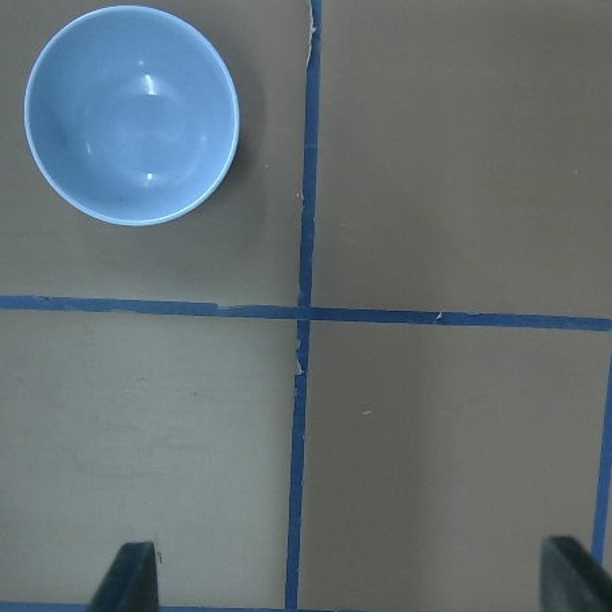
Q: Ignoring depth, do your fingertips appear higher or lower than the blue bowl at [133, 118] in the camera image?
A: lower
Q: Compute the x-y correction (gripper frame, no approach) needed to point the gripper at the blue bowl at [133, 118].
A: left by 129 millimetres, then up by 172 millimetres
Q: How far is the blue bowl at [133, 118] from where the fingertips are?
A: 371 millimetres
